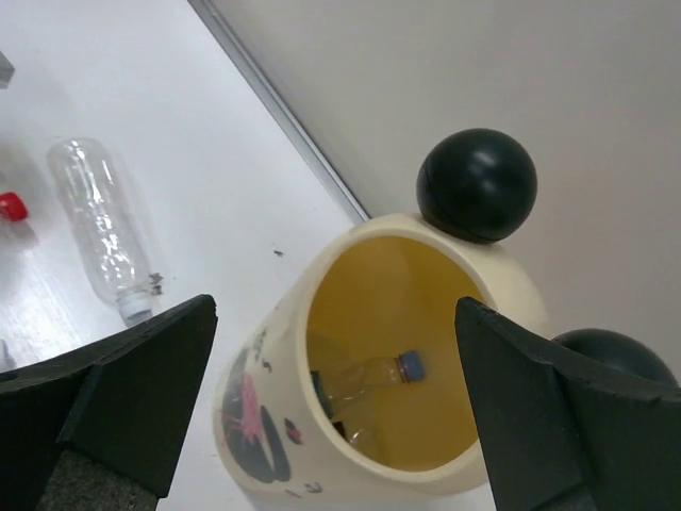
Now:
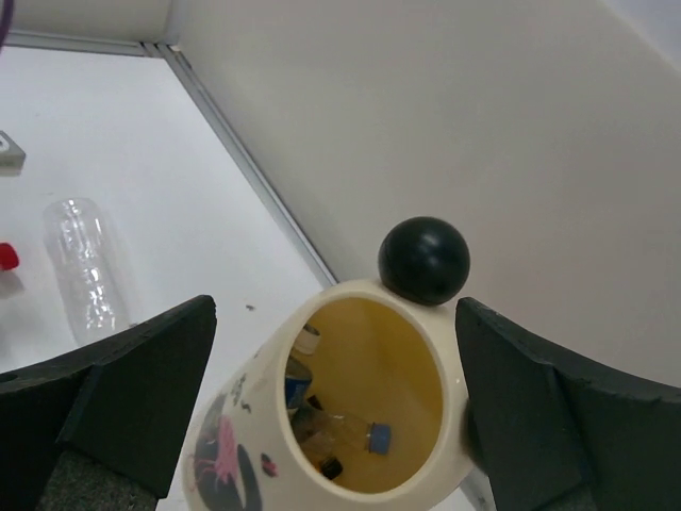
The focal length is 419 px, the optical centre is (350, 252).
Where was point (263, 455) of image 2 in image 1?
[286, 420]
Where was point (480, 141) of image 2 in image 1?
[540, 40]
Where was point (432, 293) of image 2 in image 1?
[486, 227]
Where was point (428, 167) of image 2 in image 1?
[473, 81]
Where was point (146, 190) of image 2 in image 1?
[157, 127]
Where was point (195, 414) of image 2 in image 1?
[223, 366]
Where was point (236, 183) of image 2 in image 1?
[256, 116]
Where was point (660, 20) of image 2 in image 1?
out of view
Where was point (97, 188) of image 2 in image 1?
[104, 128]
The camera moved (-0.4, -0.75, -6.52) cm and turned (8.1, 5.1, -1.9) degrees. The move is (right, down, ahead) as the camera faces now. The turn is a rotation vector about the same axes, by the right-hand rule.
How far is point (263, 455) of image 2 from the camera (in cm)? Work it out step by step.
Same point in image 1: (286, 420)
Lens distortion: small
Without the rotation = (286, 420) rotated by (-8.1, -5.1, 1.9) degrees = (234, 494)
Shift in y = 494 - 455 = 39 px
Pixels from centre = 494 - 252 = 242 px
Depth = (focal length · move down - pixels from centre · move ahead) / shift = (419 · (-0.75) - 242 · (-6.52)) / 39 = (-314.25 - (-1577.84)) / 39 = 1263.59 / 39 = 32.4 cm
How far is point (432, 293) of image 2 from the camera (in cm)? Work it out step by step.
Same point in image 1: (486, 227)
Lens distortion: small
Without the rotation = (486, 227) rotated by (-8.1, -5.1, 1.9) degrees = (446, 290)
Shift in x = 446 - 432 = 14 px
Pixels from centre = 446 - 350 = 96 px
Depth = (focal length · move right - pixels from centre · move ahead) / shift = (419 · (-0.4) - 96 · (-6.52)) / 14 = (-167.6 - (-625.92)) / 14 = 458.32 / 14 = 32.7 cm
